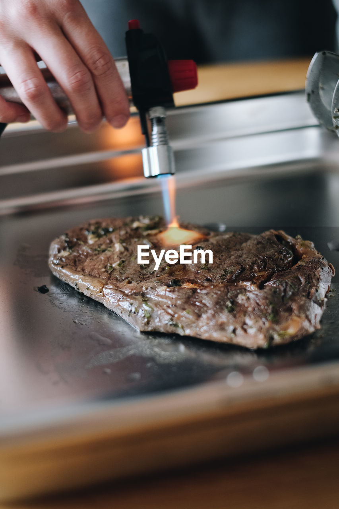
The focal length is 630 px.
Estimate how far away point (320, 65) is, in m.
0.480
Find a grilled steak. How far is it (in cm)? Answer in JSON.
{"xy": [199, 292], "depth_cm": 42.2}
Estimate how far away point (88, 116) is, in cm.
50.0
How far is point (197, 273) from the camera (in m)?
0.451
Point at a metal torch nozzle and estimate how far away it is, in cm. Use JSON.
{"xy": [159, 146], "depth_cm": 47.8}
